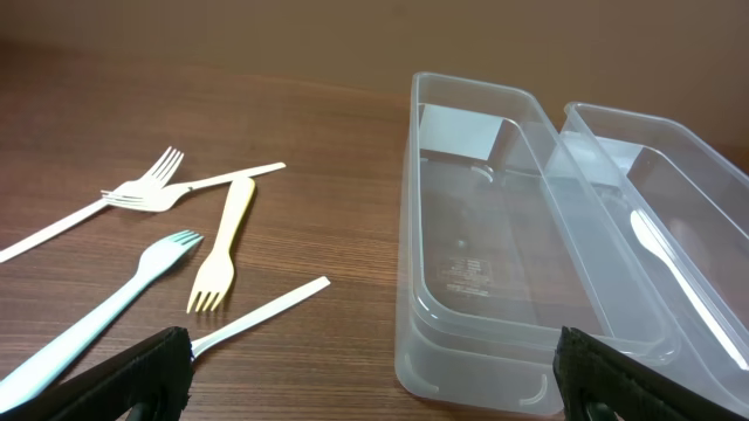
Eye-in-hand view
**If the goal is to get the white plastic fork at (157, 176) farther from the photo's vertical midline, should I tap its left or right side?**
Right

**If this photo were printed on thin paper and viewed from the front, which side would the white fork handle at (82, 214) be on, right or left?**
Left

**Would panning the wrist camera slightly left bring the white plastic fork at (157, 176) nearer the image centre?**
Yes

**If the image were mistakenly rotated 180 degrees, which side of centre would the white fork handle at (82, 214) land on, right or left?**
Right

